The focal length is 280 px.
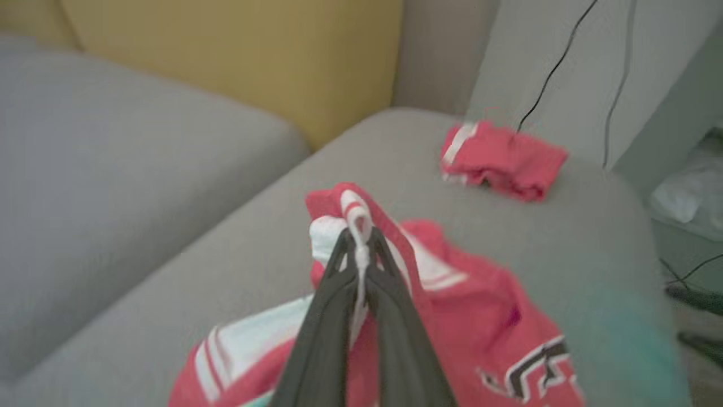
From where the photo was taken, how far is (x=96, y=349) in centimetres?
21.5

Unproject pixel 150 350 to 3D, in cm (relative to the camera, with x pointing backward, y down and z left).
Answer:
(-22.6, 11.6, 18.0)

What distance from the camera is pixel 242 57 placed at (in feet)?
1.786

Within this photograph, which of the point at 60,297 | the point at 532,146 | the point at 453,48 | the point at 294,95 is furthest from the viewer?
the point at 453,48

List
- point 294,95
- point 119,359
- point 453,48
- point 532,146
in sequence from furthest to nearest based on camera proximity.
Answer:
1. point 453,48
2. point 294,95
3. point 532,146
4. point 119,359

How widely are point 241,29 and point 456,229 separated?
53.6 cm

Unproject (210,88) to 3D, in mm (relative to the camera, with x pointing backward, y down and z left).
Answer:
(-631, -296, 352)

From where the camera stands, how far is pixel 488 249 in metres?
0.306

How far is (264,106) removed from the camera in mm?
588

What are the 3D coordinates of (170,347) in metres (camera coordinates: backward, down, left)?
(-0.226, 0.112, 0.162)

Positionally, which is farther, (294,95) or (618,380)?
(294,95)

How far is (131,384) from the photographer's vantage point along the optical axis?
208 millimetres

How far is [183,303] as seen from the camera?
0.847 ft

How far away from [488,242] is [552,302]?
0.274 feet

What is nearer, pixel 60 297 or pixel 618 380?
pixel 618 380

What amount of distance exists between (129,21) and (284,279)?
81.0cm

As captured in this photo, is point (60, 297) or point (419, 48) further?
point (419, 48)

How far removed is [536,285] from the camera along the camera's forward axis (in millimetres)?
271

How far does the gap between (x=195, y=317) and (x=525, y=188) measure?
0.408 metres

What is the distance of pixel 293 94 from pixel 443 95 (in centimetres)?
39.6

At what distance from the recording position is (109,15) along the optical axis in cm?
65.5

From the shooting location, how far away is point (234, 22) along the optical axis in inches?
20.10

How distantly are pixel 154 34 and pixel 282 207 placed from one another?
638mm
